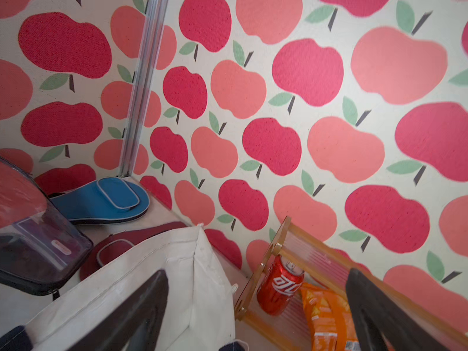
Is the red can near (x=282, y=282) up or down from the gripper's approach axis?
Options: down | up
down
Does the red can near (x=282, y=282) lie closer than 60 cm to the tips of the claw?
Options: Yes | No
Yes
